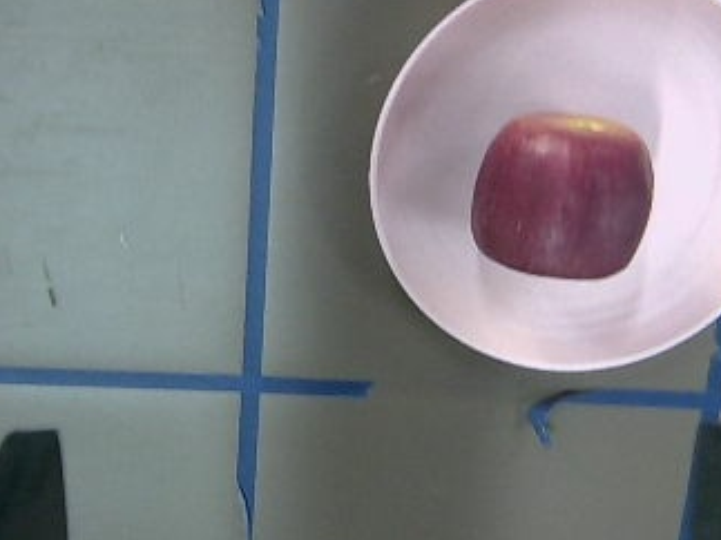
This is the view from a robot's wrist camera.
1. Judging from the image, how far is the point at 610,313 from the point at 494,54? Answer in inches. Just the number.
5.6
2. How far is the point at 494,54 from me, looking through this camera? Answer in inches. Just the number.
18.7
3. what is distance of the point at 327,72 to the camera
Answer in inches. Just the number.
19.0
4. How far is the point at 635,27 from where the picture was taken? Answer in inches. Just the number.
18.6
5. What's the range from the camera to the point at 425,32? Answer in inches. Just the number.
18.8
